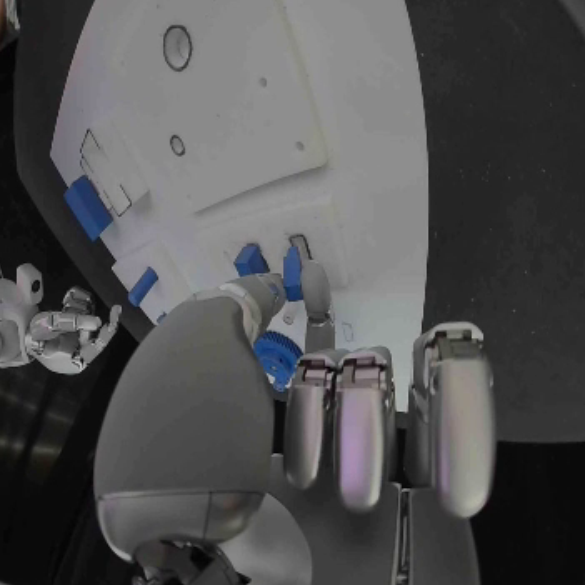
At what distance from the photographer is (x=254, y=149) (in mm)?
113

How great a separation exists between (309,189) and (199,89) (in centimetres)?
7.7

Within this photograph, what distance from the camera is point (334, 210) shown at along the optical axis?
12.4 centimetres

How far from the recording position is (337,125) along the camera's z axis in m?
0.100

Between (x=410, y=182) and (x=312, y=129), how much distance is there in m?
0.052

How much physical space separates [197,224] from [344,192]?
118mm

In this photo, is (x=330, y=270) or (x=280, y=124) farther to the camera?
(x=330, y=270)

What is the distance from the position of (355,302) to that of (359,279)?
1.9cm

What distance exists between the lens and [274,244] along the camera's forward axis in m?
0.150

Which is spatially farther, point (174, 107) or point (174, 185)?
point (174, 185)

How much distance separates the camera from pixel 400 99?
3.21 inches

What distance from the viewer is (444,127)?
8.4 centimetres

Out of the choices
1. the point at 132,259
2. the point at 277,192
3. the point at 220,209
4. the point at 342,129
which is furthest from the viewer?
the point at 132,259

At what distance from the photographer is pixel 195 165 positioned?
0.131 m

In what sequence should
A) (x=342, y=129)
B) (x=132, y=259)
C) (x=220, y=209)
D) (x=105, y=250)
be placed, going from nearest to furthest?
(x=342, y=129) < (x=220, y=209) < (x=132, y=259) < (x=105, y=250)

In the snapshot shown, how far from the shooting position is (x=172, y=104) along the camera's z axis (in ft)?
0.357

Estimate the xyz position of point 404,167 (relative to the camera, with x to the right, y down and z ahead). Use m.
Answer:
(0.055, -0.050, 0.099)

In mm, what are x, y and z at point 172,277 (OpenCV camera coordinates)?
(-126, -15, 218)

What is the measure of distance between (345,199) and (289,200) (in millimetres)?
34

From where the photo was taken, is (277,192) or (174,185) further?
(174,185)

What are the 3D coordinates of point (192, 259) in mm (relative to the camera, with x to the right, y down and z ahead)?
(-95, -27, 203)

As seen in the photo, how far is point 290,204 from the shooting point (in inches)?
5.19
